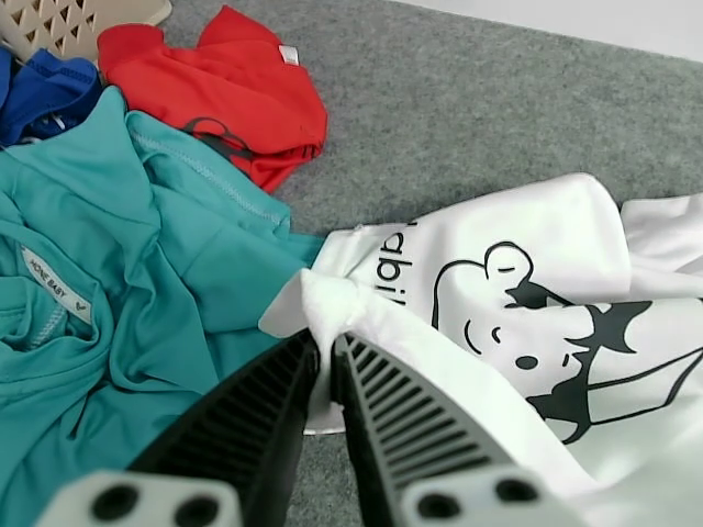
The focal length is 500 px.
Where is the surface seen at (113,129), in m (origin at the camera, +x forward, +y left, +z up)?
(0.282, 0.129, 0.073)

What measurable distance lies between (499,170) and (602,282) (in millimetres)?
98

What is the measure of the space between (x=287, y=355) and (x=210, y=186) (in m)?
0.197

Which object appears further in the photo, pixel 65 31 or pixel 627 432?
pixel 65 31

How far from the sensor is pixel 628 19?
0.385m

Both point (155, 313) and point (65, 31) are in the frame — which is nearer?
point (155, 313)

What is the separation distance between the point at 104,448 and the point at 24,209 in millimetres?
136

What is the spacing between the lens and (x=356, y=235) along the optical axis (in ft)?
0.954

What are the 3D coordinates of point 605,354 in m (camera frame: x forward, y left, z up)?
(0.257, -0.135, -0.049)

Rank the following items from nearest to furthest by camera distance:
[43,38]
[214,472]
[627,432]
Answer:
[214,472] → [627,432] → [43,38]

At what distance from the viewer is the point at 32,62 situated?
0.326 meters

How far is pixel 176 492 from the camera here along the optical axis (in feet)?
0.237

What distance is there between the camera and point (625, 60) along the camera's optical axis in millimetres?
377

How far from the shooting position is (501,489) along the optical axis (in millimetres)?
76

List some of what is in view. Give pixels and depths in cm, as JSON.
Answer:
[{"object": "beige lattice basket", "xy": [77, 17], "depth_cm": 35.9}]

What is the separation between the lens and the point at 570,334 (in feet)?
0.857

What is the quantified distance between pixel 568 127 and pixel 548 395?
0.619ft

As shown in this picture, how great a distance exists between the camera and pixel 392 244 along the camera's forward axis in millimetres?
285
